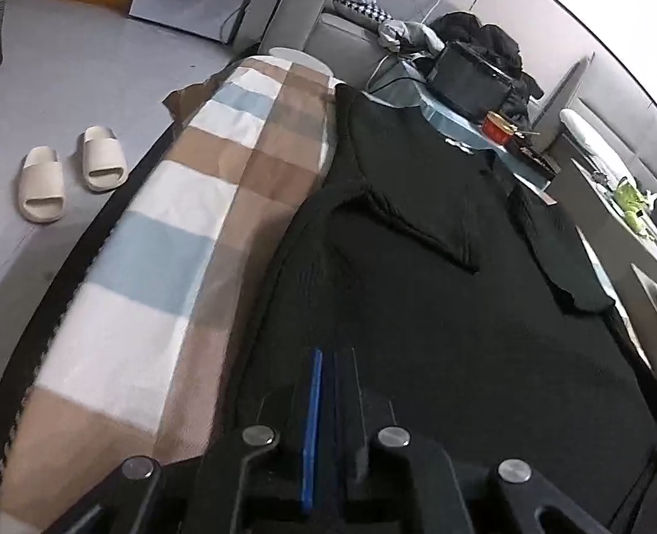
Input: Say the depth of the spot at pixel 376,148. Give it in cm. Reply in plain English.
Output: Close to 46.3 centimeters.
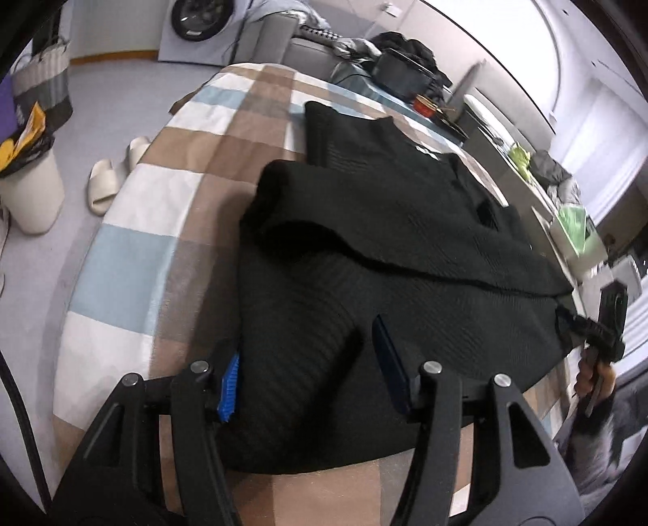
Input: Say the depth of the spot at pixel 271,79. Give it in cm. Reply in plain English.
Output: Close to 37.4 centimeters.
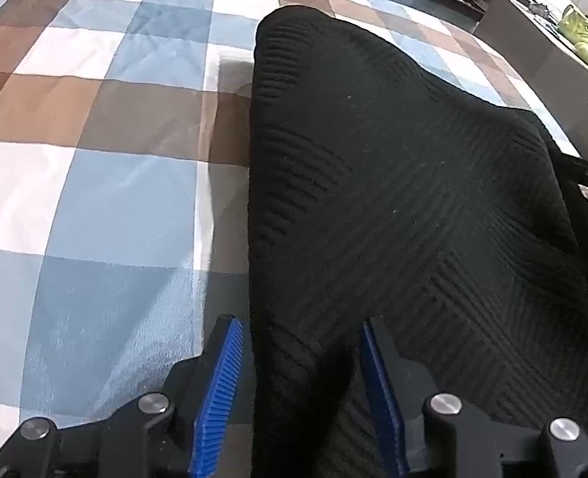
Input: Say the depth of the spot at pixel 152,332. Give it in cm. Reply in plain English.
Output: Close to 15.8 centimeters.
